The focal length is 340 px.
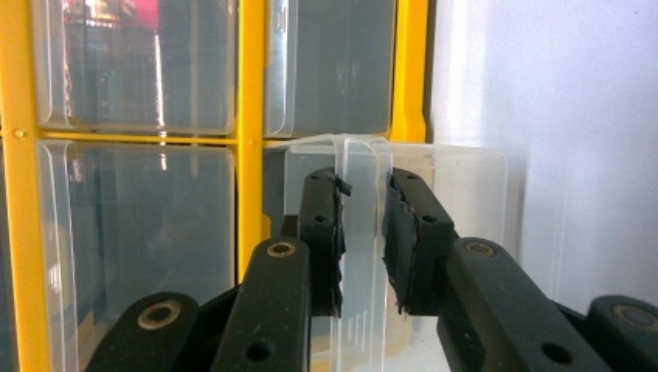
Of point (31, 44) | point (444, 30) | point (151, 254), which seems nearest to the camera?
point (31, 44)

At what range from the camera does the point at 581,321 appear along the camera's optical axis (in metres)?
0.06

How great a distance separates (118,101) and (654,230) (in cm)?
21.8

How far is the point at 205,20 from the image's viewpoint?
16.5 cm

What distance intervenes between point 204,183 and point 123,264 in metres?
0.05

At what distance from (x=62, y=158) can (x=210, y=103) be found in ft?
0.22

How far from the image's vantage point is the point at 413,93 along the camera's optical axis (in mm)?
205

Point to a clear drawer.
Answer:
(365, 233)

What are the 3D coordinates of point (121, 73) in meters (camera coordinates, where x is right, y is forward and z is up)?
(-0.095, 0.153, 0.052)

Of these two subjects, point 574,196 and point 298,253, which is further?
point 574,196

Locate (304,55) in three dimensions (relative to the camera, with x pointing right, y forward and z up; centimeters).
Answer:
(-1.3, 18.3, 7.2)

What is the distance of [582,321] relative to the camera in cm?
6.1

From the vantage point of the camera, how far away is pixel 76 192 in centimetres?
14.6

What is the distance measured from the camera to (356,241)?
0.09 meters

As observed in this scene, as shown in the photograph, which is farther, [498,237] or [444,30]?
[444,30]

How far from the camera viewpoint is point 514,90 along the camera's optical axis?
0.16 meters

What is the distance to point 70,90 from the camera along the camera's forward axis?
0.14 meters

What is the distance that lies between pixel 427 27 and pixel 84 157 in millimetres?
205
